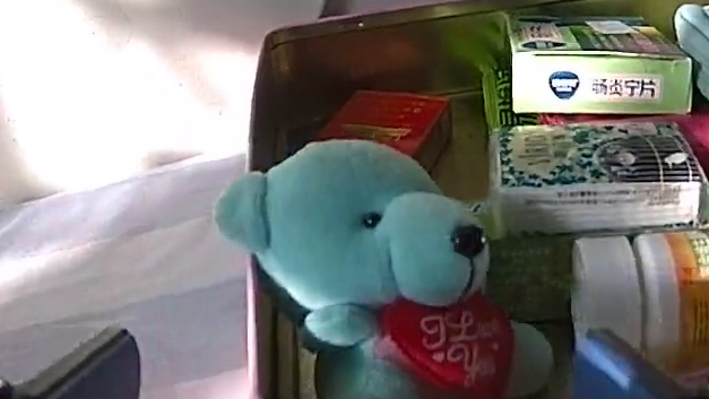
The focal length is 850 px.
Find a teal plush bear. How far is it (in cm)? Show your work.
Pixel: (382, 263)
Endpoints: (306, 332), (483, 231)
Span in pixels = sqrt((483 - 306)**2 + (332 - 231)**2) = 204 px
True span ~ 6.0 cm
Distance = focal length * true span / span in pixels = 850 * 6.0 / 204 = 25.0 cm
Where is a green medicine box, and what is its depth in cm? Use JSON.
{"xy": [621, 64], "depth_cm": 35.1}
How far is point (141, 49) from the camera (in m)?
0.45
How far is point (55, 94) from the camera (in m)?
0.45
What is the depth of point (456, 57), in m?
0.48
